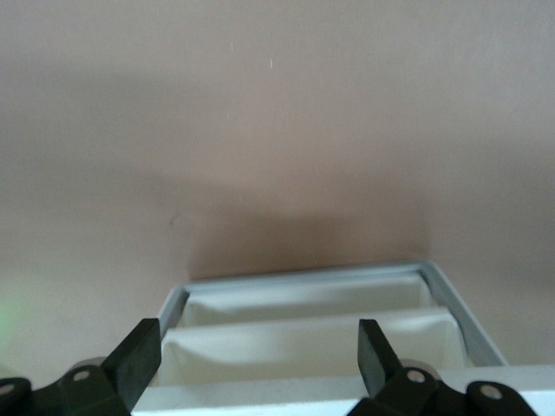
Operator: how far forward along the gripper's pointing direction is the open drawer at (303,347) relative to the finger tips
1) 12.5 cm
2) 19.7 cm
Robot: 1
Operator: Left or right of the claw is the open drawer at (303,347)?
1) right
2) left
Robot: 1
